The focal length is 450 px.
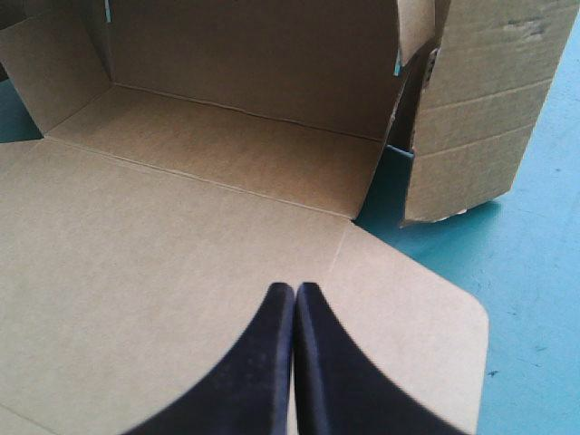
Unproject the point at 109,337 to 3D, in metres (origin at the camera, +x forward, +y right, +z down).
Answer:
(0.266, -0.106, 0.083)

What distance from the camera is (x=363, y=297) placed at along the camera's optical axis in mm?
282

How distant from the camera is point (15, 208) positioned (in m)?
0.33

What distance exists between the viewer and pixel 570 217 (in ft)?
1.06

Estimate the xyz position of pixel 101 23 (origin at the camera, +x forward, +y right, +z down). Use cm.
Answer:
(38.9, -16.2, -14.9)

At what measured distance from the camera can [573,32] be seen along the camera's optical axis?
19.27 inches

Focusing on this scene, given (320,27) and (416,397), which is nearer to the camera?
(416,397)

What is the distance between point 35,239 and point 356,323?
226 millimetres

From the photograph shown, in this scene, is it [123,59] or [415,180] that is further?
[123,59]

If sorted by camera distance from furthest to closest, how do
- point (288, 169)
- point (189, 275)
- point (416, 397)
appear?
1. point (288, 169)
2. point (189, 275)
3. point (416, 397)

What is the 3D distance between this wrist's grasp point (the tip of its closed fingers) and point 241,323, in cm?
15.7

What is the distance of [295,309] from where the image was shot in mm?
102

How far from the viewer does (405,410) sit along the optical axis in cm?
6.6

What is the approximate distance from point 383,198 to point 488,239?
3.04 inches

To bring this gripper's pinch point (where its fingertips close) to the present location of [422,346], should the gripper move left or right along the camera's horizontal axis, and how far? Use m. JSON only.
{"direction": "right", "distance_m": 0.076}

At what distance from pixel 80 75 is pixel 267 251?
0.798 feet

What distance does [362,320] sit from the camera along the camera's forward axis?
0.892ft

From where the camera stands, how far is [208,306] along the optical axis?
0.28 m

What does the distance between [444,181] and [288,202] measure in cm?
11.1

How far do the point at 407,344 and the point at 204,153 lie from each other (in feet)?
0.70

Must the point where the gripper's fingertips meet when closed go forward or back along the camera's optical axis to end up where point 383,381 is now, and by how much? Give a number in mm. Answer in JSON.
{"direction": "back", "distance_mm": 47}

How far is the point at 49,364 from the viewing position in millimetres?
256

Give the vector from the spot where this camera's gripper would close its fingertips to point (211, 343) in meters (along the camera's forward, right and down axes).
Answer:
(0.140, -0.046, 0.053)

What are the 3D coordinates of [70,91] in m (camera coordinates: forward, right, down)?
(0.395, -0.191, -0.092)

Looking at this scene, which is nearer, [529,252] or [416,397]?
[416,397]

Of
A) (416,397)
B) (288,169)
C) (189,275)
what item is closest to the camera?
(416,397)

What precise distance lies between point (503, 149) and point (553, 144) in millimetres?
119
